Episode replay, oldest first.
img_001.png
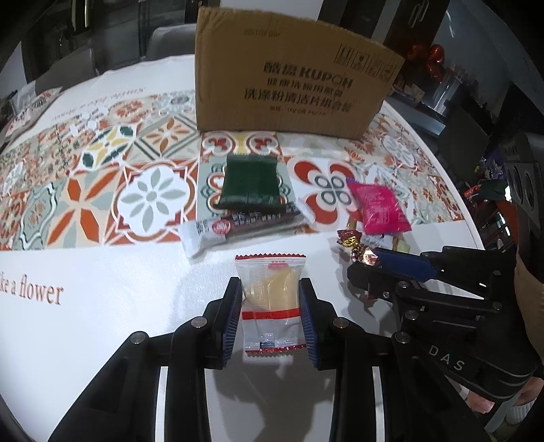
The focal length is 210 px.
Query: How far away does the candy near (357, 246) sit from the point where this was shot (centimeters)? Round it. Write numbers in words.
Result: fifteen centimetres
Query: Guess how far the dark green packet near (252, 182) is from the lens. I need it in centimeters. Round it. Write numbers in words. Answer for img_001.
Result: seventeen centimetres
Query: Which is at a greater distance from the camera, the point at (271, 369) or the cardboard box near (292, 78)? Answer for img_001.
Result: the cardboard box near (292, 78)
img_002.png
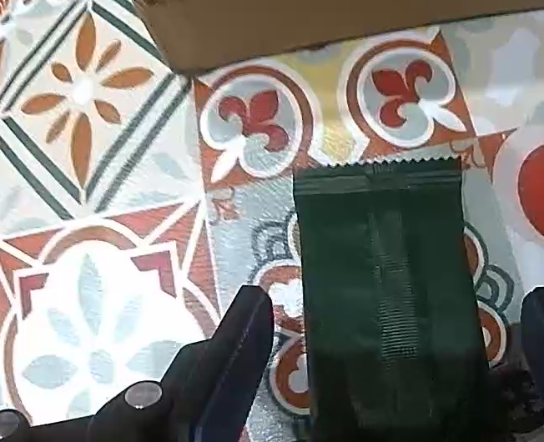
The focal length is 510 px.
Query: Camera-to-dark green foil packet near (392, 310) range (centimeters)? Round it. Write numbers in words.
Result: thirteen centimetres
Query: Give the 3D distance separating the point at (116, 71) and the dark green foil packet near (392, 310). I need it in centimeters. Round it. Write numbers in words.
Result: thirteen centimetres
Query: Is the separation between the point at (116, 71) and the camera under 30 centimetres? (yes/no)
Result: yes
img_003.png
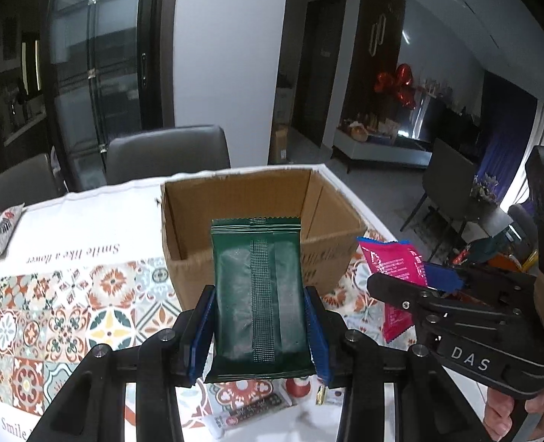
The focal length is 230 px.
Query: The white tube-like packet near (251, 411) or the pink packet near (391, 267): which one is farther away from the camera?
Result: the white tube-like packet
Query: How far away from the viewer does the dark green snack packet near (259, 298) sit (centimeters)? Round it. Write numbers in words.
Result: eleven centimetres
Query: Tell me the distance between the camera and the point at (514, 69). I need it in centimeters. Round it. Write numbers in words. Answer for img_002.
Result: sixteen centimetres
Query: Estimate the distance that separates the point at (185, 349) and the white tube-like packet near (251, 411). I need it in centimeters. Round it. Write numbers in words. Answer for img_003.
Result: twenty-two centimetres
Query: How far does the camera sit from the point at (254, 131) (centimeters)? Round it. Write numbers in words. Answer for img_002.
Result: seventeen centimetres
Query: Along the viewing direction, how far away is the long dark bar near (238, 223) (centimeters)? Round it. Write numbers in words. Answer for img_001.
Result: fifteen centimetres
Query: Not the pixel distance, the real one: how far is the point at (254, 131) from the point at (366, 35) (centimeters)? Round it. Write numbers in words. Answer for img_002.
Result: five centimetres
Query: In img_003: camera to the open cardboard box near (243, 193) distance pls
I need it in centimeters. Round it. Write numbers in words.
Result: thirty-five centimetres
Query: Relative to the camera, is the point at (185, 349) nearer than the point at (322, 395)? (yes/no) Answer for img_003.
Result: yes
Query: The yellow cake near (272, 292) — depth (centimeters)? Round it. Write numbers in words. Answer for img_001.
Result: twelve centimetres
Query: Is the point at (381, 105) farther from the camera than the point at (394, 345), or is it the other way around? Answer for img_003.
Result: the point at (381, 105)
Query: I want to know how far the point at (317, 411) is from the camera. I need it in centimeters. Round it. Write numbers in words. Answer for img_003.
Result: twenty-two centimetres
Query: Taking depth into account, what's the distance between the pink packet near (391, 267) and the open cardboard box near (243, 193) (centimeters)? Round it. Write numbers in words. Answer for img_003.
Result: twenty-five centimetres
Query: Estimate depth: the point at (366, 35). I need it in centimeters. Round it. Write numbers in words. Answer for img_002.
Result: seventeen centimetres
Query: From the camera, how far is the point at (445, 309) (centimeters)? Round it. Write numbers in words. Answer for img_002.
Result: thirteen centimetres
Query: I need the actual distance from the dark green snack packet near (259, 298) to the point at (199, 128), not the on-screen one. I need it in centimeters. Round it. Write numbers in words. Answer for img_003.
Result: sixty-four centimetres
